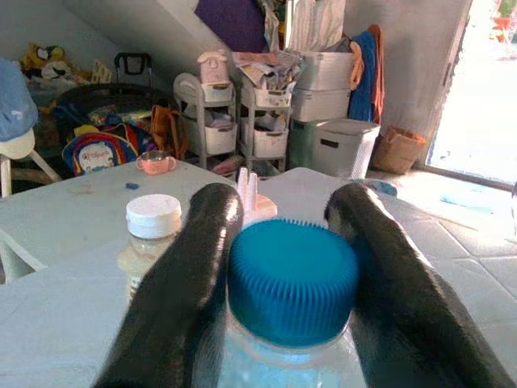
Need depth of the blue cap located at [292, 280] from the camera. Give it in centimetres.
That's 6.8 centimetres.

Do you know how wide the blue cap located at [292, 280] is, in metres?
Around 0.028 metres across.

